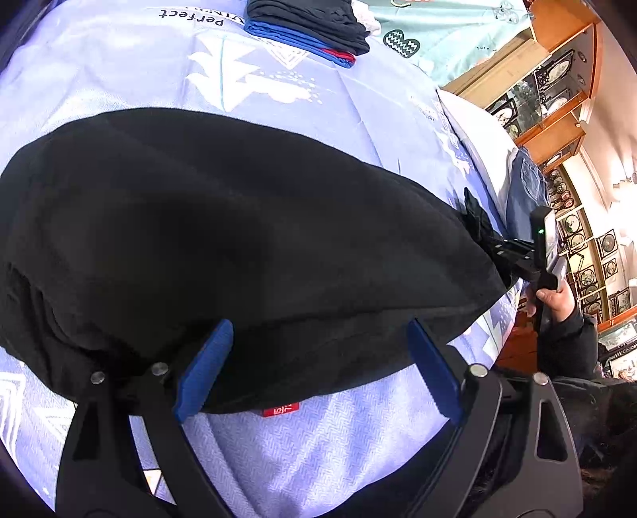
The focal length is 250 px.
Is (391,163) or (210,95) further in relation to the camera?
(391,163)

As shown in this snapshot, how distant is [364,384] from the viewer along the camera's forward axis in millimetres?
143

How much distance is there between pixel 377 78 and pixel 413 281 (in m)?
0.451

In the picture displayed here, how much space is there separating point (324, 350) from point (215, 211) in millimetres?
101

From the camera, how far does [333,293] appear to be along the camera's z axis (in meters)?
0.155

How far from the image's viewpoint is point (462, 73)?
0.664 metres

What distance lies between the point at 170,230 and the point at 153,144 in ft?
0.215

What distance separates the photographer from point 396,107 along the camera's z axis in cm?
41.7

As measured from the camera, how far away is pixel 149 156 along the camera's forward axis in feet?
0.386

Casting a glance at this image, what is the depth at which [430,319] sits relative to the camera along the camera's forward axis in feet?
0.639

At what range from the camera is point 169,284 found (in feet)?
0.350

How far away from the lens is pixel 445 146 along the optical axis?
55.4 cm

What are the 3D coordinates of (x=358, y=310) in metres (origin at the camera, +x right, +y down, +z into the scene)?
(0.027, 0.038, 0.160)

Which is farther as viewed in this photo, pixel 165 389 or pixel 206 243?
pixel 206 243

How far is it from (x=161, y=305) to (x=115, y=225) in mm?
52

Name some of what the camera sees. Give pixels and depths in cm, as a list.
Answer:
- lavender bedsheet [318,446]: 11.2 cm
- black pants [223,247]: 12.7 cm

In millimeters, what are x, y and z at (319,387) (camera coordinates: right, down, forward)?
(1, 76, 124)

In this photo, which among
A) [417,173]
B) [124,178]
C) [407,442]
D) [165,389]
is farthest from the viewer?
[417,173]
